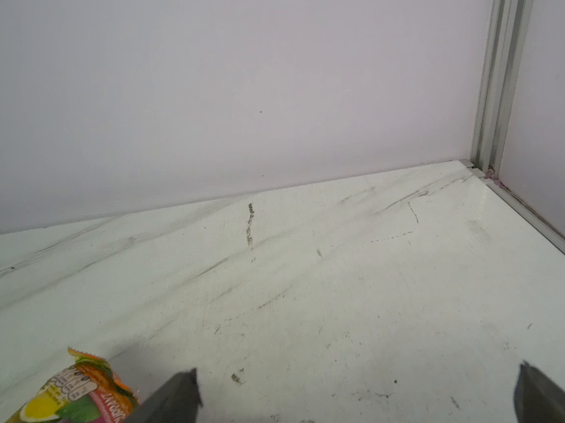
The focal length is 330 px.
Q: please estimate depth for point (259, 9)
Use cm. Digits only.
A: 34.6
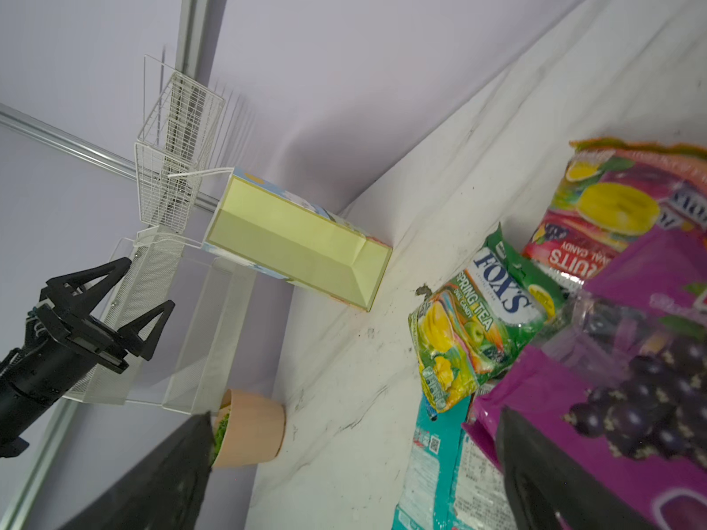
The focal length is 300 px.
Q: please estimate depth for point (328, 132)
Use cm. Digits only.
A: 58.3
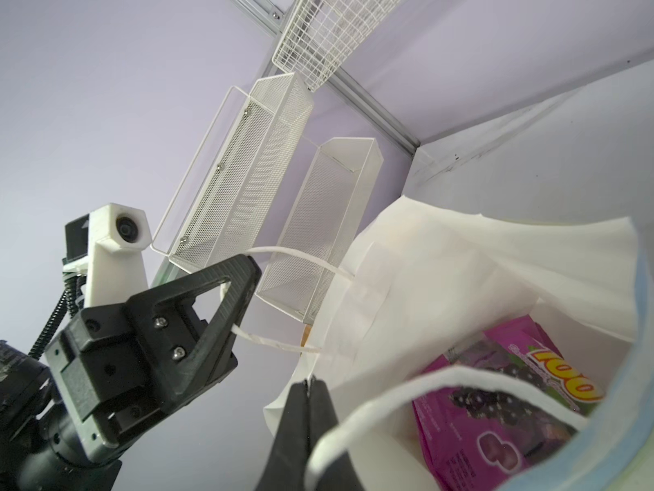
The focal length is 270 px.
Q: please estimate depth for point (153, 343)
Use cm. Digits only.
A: 15.5
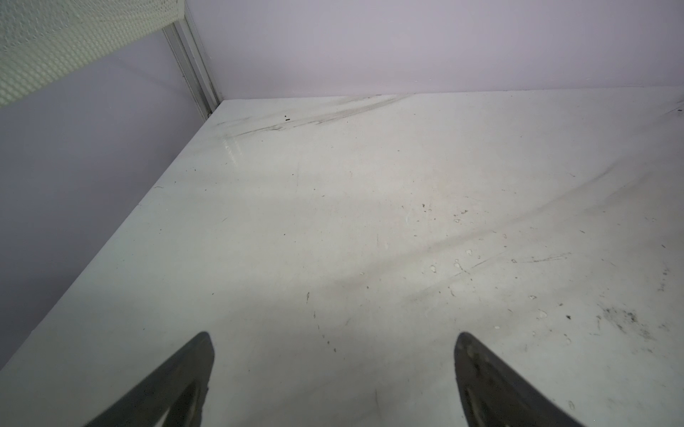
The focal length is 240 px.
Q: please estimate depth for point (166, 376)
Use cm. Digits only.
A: 7.1
